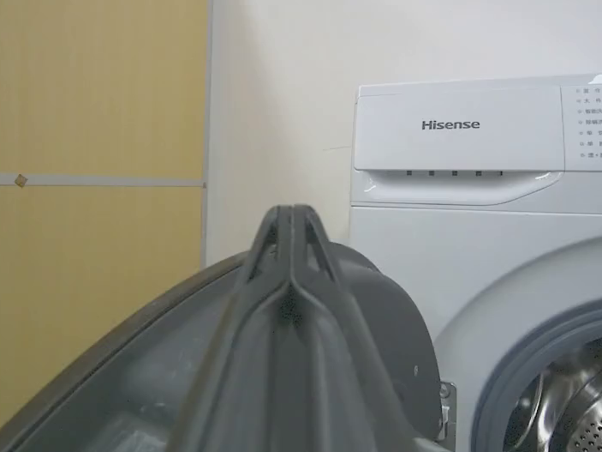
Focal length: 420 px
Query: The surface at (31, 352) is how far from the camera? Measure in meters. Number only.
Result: 0.691
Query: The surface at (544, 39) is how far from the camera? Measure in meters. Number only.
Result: 0.732
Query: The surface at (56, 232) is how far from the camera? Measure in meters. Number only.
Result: 0.696
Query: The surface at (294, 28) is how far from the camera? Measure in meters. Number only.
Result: 0.889
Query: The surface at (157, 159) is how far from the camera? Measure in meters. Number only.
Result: 0.882
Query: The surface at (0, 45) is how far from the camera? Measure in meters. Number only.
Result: 0.546
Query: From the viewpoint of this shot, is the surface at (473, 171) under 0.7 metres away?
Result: Yep
